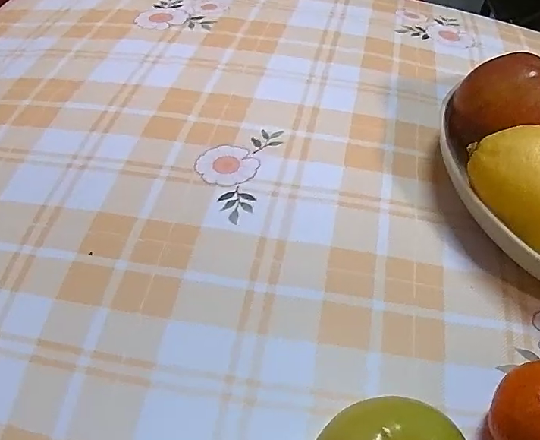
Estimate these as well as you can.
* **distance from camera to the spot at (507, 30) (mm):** 433
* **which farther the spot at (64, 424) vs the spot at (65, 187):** spot at (65, 187)
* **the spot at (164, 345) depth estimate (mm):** 202
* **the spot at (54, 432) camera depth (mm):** 176
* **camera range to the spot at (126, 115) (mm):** 301
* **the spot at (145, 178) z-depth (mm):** 266
